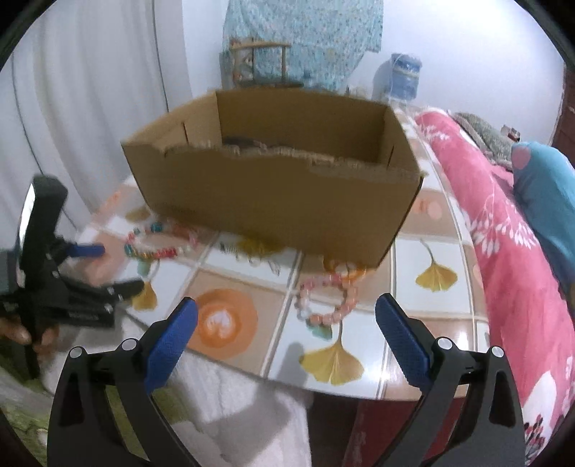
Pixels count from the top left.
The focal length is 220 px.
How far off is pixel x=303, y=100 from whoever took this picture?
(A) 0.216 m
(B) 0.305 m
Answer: B
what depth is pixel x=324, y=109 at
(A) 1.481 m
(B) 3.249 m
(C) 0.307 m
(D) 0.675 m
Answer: C
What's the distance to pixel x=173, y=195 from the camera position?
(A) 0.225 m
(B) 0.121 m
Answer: A
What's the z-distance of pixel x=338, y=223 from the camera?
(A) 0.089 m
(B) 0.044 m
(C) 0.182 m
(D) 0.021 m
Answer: C
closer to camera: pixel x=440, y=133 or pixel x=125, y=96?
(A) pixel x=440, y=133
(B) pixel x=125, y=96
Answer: A
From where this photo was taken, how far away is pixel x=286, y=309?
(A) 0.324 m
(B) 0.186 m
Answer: B
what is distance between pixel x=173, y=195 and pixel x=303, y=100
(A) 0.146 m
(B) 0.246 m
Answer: B
